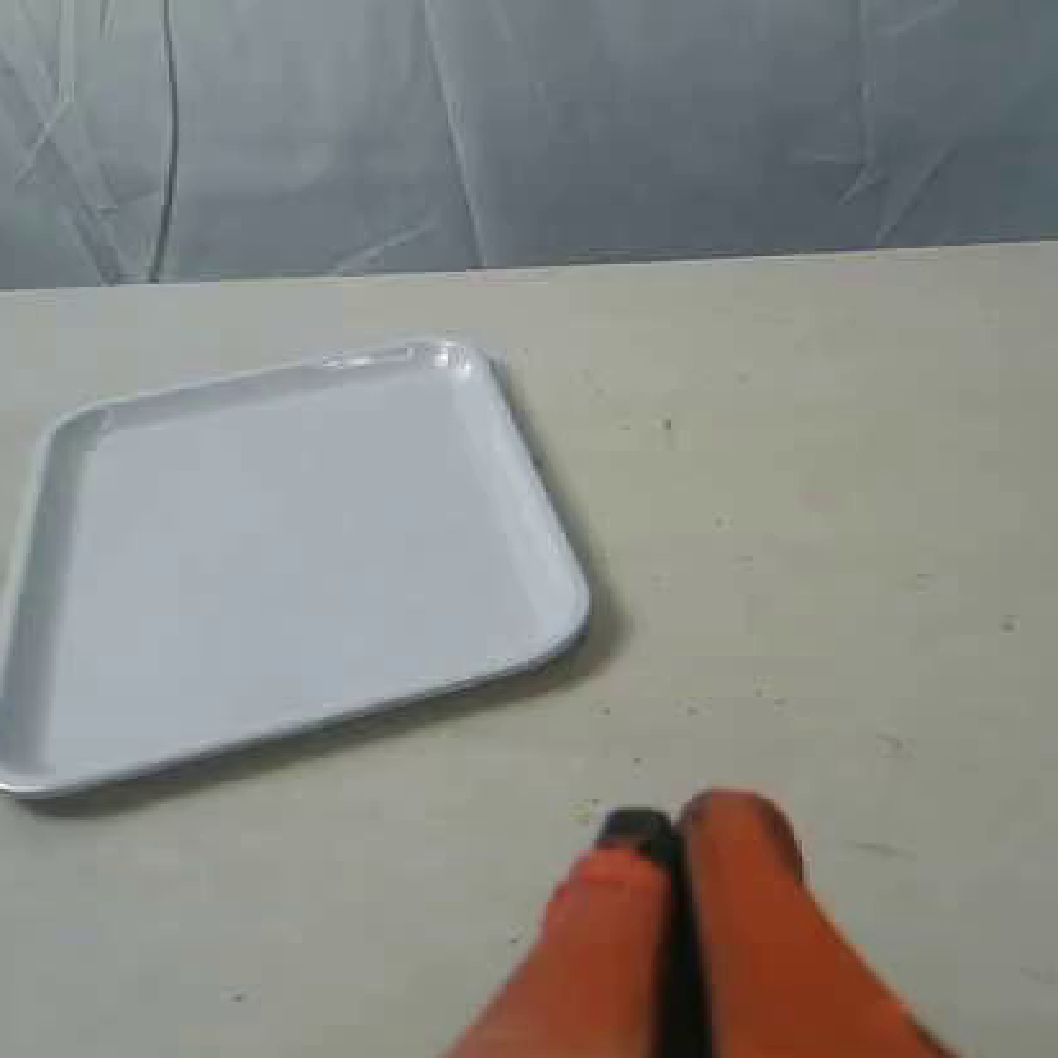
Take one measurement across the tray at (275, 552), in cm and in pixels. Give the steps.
True span ~ 19.6 cm
Edge pixels: (2, 620), (536, 478)
Span in pixels = sqrt((536 - 2)**2 + (620 - 478)**2) = 553 px
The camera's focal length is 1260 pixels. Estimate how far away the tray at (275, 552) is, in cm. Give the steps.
Distance from the camera = focal length * true span / span in pixels = 1260 * 19.6 / 553 = 44.7 cm
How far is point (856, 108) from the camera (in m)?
0.721
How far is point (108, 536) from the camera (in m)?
0.493
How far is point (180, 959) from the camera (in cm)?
32.8
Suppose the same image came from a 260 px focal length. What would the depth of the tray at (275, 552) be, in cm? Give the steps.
Distance from the camera = focal length * true span / span in pixels = 260 * 19.6 / 553 = 9.2 cm
